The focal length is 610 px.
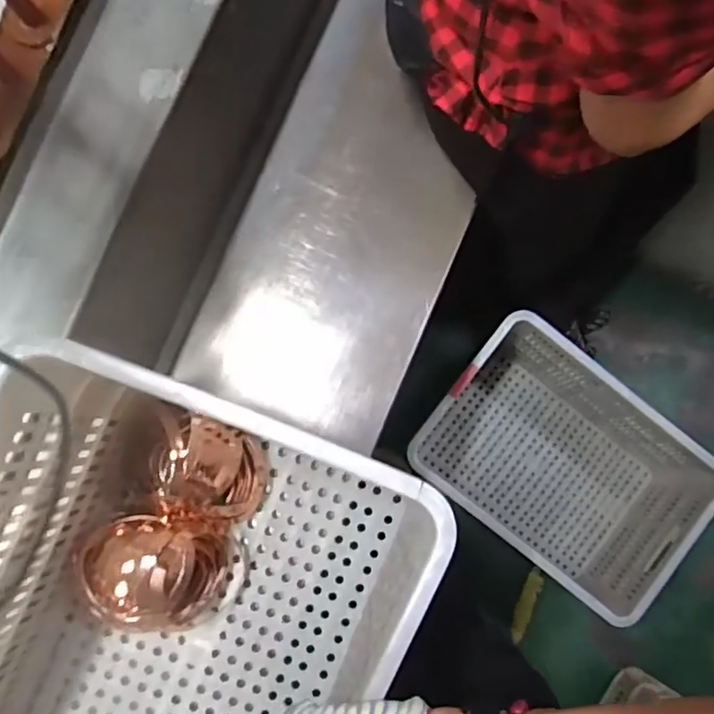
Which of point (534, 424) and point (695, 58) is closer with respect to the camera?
point (695, 58)

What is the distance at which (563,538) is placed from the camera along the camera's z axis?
1193 millimetres

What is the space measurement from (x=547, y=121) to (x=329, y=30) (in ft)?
1.098

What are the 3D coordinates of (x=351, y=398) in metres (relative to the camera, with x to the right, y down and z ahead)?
(-0.004, 0.050, 0.717)

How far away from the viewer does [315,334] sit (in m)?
0.737

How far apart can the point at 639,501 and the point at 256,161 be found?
2.994 feet

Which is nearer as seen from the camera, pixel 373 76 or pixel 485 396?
pixel 373 76

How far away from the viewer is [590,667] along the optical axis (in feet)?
3.832

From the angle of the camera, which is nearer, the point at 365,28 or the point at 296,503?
the point at 296,503

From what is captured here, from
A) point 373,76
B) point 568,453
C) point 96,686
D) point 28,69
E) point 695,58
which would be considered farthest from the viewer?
point 568,453

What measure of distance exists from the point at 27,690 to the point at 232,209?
22.42 inches

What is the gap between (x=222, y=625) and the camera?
0.671 metres

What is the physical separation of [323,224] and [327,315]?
0.107 m

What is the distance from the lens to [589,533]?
3.880 ft

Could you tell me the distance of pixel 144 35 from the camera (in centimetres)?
60.0

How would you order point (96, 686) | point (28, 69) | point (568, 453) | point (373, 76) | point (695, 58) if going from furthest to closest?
1. point (568, 453)
2. point (373, 76)
3. point (96, 686)
4. point (28, 69)
5. point (695, 58)

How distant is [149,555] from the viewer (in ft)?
2.037

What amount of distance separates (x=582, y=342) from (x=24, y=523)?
99.3 cm

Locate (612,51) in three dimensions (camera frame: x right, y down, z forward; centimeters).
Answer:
(14.7, -17.3, 35.5)

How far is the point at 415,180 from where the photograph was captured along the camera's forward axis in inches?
29.18

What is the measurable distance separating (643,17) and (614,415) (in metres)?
0.908

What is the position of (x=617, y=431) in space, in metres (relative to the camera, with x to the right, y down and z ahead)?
(0.512, 0.146, 1.137)

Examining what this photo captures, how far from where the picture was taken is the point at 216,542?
664 millimetres
